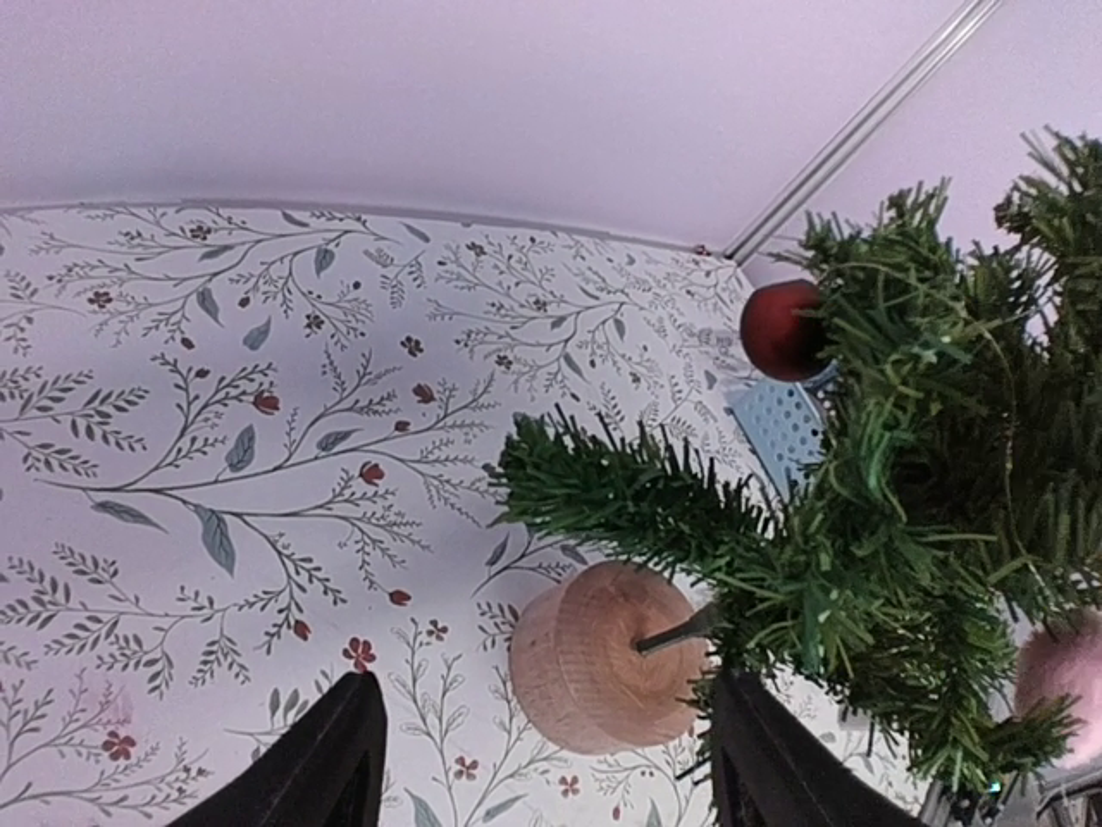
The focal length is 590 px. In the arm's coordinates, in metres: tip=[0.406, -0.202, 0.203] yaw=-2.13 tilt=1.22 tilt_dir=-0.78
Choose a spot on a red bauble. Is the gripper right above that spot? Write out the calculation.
Red bauble: at (782, 340)
Spot straight below the gripper: (319, 762)
Offset right in the image ≈ 0.118 m
Offset up in the image ≈ 0.159 m
Image right, in the arm's axes = (cos(yaw), sin(yaw)) = (cos(-2.13), sin(-2.13)) = (-0.531, -0.848)
Image up, in the arm's axes = (-sin(yaw), cos(yaw)) = (0.848, -0.531)
Move = offset right · image right + offset up · image up = 0.118 · (-0.531, -0.848) + 0.159 · (0.848, -0.531) = (0.072, -0.184) m
Goal = tip + move = (0.406, -0.202) + (0.072, -0.184) = (0.478, -0.386) m
Distance to move = √(0.072² + (-0.184)²) = 0.198 m
Lined up (within 0.02 m)? 0.198 ≥ 0.02, so no
